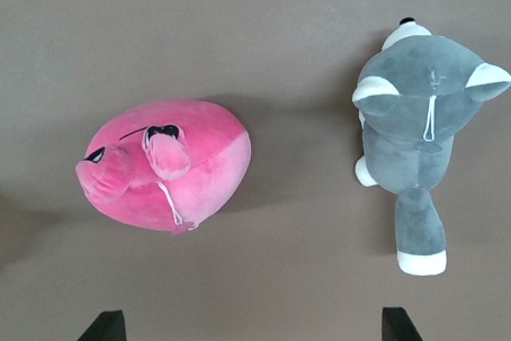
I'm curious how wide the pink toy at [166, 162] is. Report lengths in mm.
166 millimetres
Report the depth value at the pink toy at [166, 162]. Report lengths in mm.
371 millimetres
